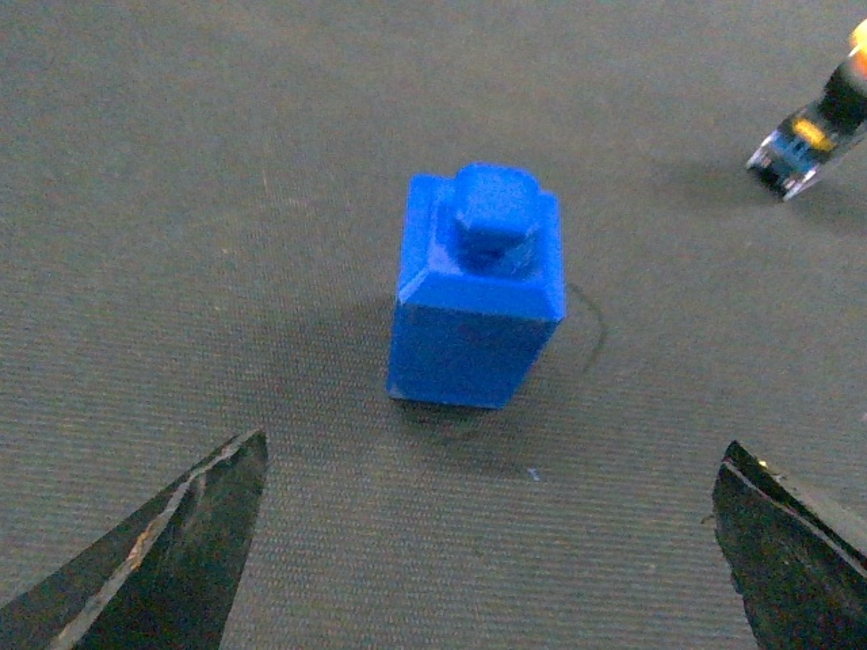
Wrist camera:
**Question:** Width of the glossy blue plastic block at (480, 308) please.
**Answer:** ~46 mm

